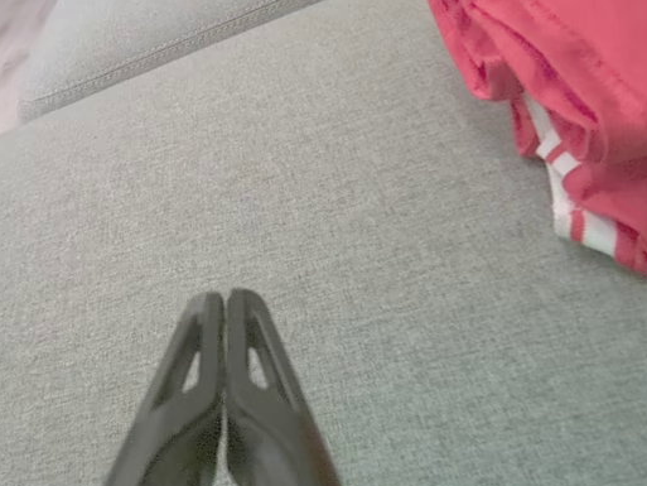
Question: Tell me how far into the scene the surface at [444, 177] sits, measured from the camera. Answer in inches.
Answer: I'd estimate 9.3 inches.

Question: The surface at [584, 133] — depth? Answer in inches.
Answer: The surface at [584, 133] sits about 7.4 inches away.

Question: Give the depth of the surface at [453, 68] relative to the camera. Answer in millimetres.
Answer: The depth is 289 millimetres.

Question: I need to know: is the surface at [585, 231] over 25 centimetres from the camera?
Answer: no

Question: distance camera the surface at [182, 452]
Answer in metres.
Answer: The depth is 0.071 metres.

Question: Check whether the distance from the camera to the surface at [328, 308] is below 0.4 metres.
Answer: yes

